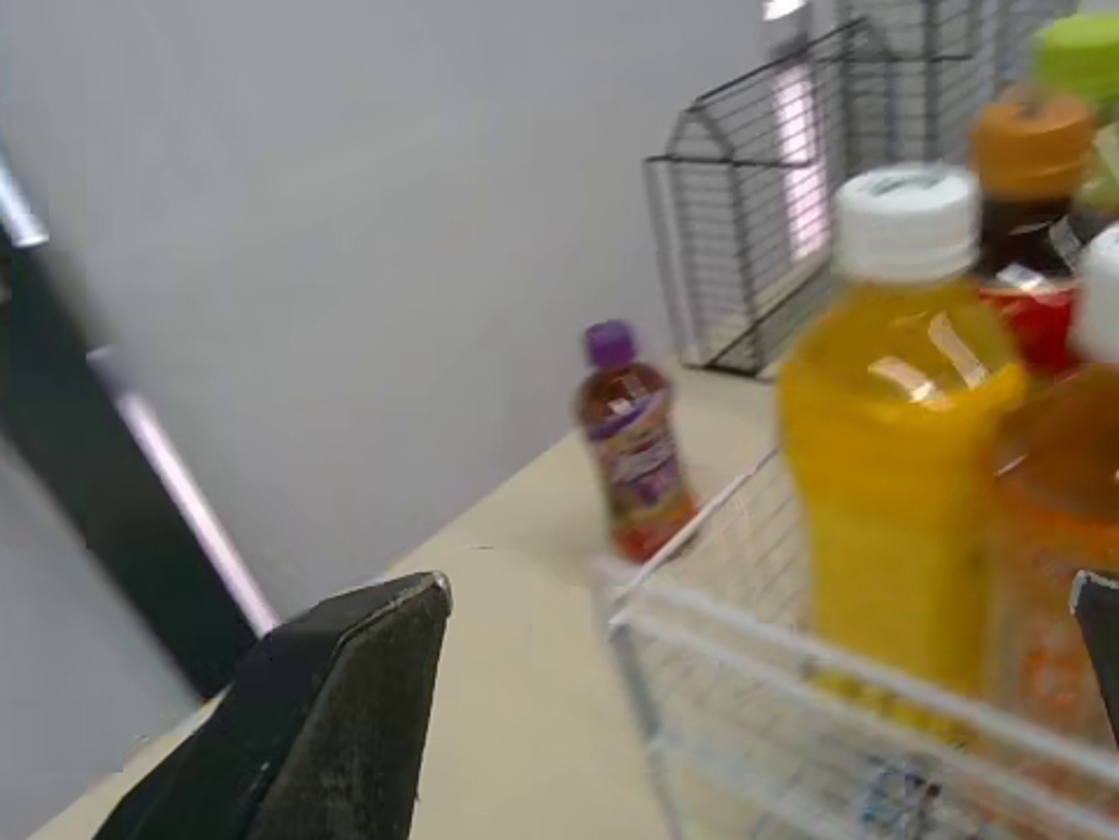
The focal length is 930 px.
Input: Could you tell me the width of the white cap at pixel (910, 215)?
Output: Maybe 1.1 in.
